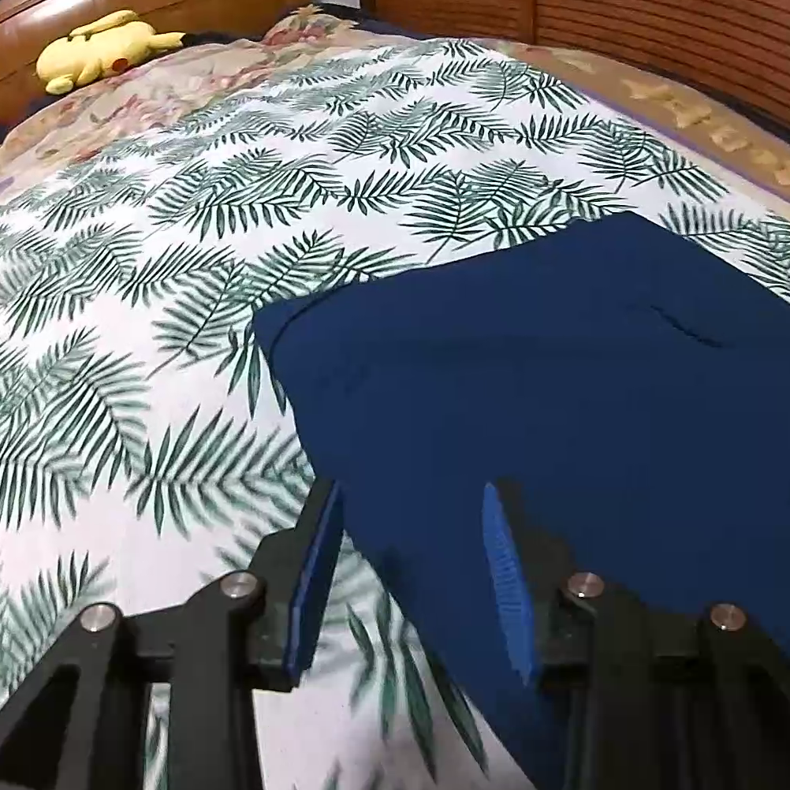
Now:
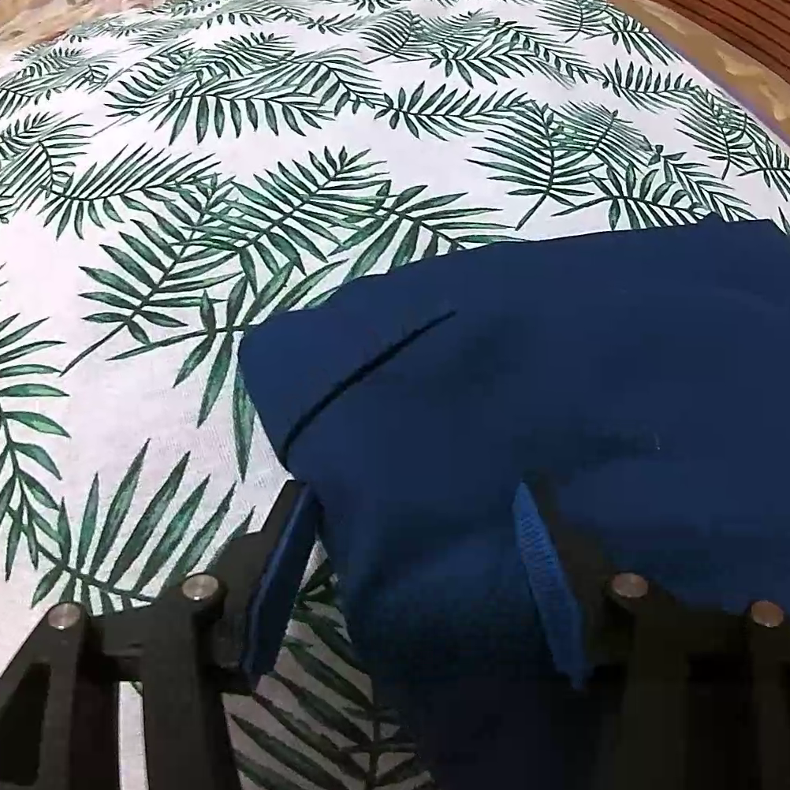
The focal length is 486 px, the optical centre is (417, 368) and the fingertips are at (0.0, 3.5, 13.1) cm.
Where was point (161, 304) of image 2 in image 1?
[205, 337]
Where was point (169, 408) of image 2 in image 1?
[212, 388]
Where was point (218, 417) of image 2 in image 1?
[239, 389]
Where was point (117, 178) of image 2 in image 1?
[168, 267]
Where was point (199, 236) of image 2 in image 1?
[225, 297]
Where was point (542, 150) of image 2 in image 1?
[452, 206]
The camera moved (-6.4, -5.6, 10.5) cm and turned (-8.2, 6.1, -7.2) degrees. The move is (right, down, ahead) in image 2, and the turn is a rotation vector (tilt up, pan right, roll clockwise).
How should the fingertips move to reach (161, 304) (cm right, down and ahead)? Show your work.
Same point in image 1: (205, 337)
Lens distortion: noticeable, but triangulation still works here
With the camera's turn undone = (205, 337) rotated by (8.2, -6.1, 7.2) degrees = (145, 230)
Disparity in y = 230 − 304 = -74 px
Pixels from centre = 230 − 368 = -138 px
Depth = (focal length × move down − pixels from centre × move ahead) ÷ disparity = (486 × (-5.6) − (-138) × 10.5) ÷ (-74) = (-2721.6 − (-1449)) ÷ (-74) = -1272.6 ÷ (-74) = 17.2 cm
Right of the camera ≈ -10.1 cm
Down from the camera ≈ -2.5 cm
From the fingertips = (right, down, depth) − fingertips = (-10.1, -2.5, 17.2) − (0.0, 3.5, 13.1) = (-10.1, -6.0, 4.1) cm
Is that point where the fingertips would close? no
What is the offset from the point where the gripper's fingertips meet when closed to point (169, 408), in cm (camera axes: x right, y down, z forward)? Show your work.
Same point in image 1: (212, 388)
Lens distortion: noticeable, but triangulation still works here
With the camera's turn undone = (212, 388) rotated by (8.2, -6.1, 7.2) degrees = (149, 287)
Disparity in y = 287 − 408 = -121 px
Pixels from centre = 287 − 368 = -81 px
Depth = (focal length × move down − pixels from centre × move ahead) ÷ disparity = (486 × (-5.6) − (-81) × 10.5) ÷ (-121) = (-2721.6 − (-850.5)) ÷ (-121) = -1871.1 ÷ (-121) = 15.5 cm
Right of the camera ≈ -8.7 cm
Down from the camera ≈ 1.4 cm
From the fingertips = (right, down, depth) − fingertips = (-8.7, 1.4, 15.5) − (0.0, 3.5, 13.1) = (-8.7, -2.1, 2.4) cm
Is that point where the fingertips would close? no
